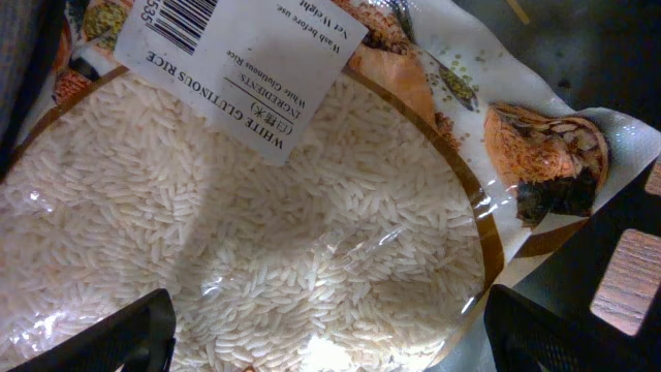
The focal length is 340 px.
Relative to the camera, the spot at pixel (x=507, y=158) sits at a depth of 3.5 in.
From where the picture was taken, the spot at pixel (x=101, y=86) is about 3.5 in away.
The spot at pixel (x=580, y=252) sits 3.7 in from the camera.
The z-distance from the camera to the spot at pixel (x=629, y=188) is 3.5 in.
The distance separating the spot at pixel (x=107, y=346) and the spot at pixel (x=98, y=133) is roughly 2.2 in.
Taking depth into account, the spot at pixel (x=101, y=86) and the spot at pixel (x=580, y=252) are 5.5 in apart.
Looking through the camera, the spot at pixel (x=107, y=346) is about 2.7 in away.
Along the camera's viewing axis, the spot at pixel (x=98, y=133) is 3.5 in out.
